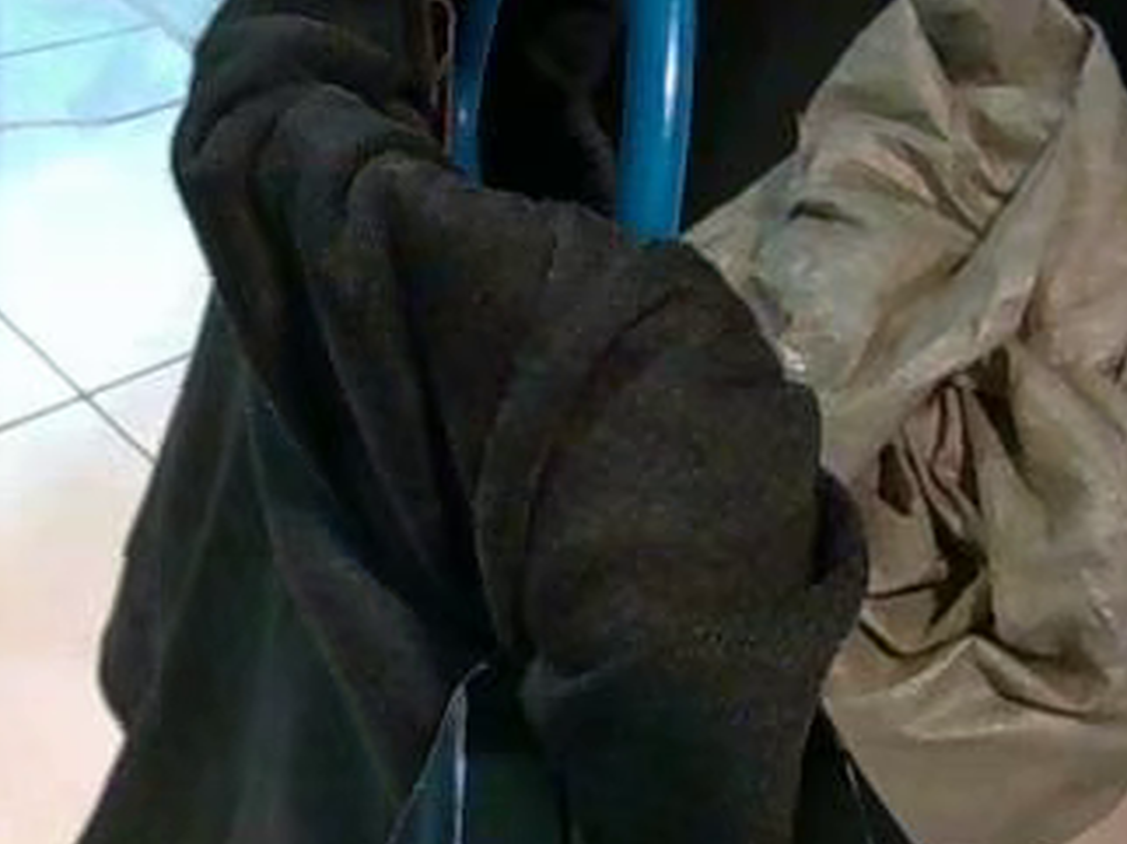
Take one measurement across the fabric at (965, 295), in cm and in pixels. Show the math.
True span: about 50.3 cm
Edges: (884, 17), (1114, 800)
Span in pixels = sqrt((1114 - 884)^2 + (800 - 17)^2) = 816 px
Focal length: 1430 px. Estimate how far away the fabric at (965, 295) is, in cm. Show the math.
Distance = focal length * true span / span in pixels = 1430 * 50.3 / 816 = 88.1 cm
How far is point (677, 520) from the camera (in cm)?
7.6
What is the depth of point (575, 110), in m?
0.175
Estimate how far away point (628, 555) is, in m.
0.076
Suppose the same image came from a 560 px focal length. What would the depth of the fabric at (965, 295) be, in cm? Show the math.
Distance = focal length * true span / span in pixels = 560 * 50.3 / 816 = 34.5 cm
